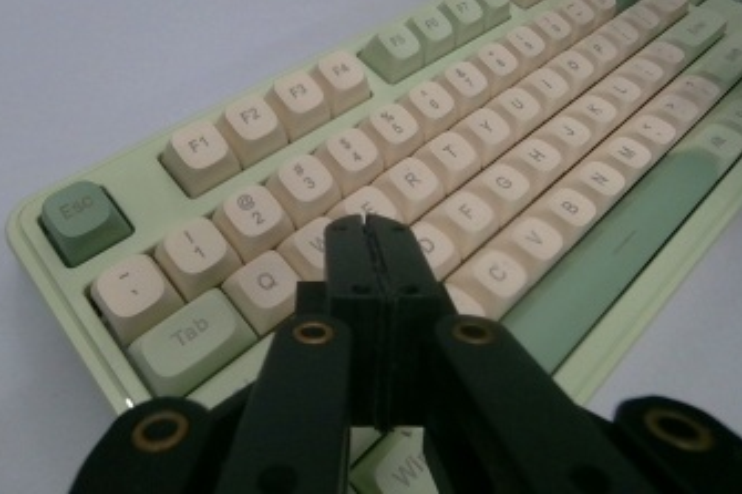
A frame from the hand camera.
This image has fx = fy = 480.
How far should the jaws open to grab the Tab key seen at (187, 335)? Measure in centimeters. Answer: Approx. 1.7 centimeters
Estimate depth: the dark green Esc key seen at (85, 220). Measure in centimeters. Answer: Approx. 13.1 centimeters
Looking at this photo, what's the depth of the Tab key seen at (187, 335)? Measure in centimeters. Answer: Approx. 12.2 centimeters
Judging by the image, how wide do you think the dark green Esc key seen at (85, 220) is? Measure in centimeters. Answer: Approx. 2.0 centimeters
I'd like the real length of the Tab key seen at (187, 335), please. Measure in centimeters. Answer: Approx. 2.8 centimeters
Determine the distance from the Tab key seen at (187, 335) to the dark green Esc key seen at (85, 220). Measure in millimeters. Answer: Approx. 43 millimeters
